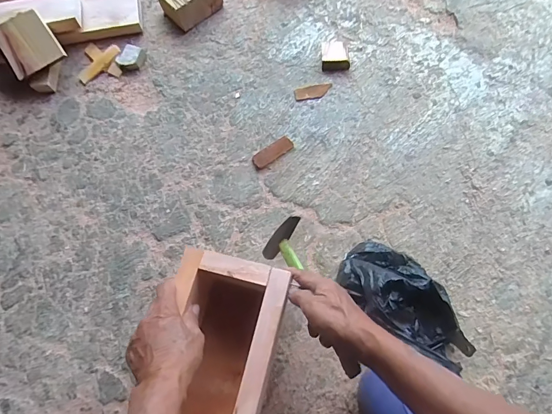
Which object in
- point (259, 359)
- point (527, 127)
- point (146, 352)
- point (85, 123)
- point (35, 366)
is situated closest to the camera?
point (146, 352)

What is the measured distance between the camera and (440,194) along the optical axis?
0.704 m

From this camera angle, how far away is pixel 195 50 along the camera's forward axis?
2.855 ft

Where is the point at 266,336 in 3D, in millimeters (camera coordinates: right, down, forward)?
(-12, 167, 480)

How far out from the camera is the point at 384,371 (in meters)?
0.402

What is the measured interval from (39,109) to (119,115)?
18.9 cm

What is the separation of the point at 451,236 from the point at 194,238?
480 mm

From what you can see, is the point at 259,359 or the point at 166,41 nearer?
the point at 259,359

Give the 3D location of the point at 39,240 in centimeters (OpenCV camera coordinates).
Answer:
(-45.8, 6.5, 74.0)

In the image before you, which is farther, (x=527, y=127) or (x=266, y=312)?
(x=527, y=127)

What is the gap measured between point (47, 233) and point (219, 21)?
1.977 feet

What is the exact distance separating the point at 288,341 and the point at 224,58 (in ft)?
2.050

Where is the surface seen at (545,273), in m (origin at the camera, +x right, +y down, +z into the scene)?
(0.476, 0.118, 0.641)

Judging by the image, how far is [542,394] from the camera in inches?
22.84

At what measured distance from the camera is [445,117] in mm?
757

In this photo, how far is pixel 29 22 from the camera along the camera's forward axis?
31.49 inches

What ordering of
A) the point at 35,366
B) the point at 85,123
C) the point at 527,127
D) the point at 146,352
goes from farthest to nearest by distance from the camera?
the point at 85,123 > the point at 527,127 > the point at 35,366 > the point at 146,352

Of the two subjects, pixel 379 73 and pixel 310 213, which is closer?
pixel 310 213

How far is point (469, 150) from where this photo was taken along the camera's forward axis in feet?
2.393

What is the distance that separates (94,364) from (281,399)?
0.327 metres

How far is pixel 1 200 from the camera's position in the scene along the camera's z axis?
77.9cm

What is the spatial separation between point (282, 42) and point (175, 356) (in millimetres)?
716

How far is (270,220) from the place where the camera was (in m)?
0.717
